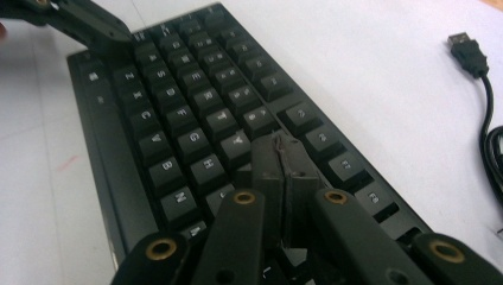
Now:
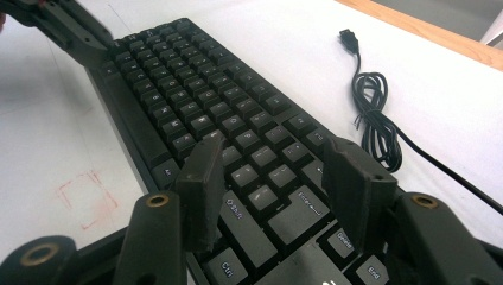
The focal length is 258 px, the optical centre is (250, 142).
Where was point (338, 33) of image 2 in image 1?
[446, 38]
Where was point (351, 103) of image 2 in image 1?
[485, 185]
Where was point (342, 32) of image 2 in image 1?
[454, 38]
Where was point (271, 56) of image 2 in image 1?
[343, 75]
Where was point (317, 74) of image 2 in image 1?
[419, 115]
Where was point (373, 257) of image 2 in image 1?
out of view
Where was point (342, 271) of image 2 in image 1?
out of view
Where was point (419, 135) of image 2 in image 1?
out of view
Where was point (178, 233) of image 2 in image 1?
on the gripper
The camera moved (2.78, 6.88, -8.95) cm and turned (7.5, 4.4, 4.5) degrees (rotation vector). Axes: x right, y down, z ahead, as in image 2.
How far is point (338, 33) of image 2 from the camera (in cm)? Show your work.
Match in image 1: (446, 38)
Lens distortion: small
With the camera's turn undone = (446, 38) rotated by (-7.5, -4.4, -4.5) degrees = (402, 67)
Disparity in x = 402 - 338 = 64 px
Pixels from centre = 402 - 250 = 152 px
Depth = (focal length · move right - pixels from centre · move ahead) / disparity = (258 · 2.78 - 152 · (-8.95)) / 64 = (717.24 - (-1360.4)) / 64 = 2077.64 / 64 = 32.5 cm
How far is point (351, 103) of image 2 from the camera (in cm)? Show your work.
Match in image 1: (485, 185)
Lens distortion: small
With the camera's turn undone = (485, 185) rotated by (-7.5, -4.4, -4.5) degrees = (460, 199)
Disparity in x = 460 - 351 = 109 px
Pixels from centre = 460 - 250 = 210 px
Depth = (focal length · move right - pixels from centre · move ahead) / disparity = (258 · 2.78 - 210 · (-8.95)) / 109 = (717.24 - (-1879.5)) / 109 = 2596.74 / 109 = 23.8 cm
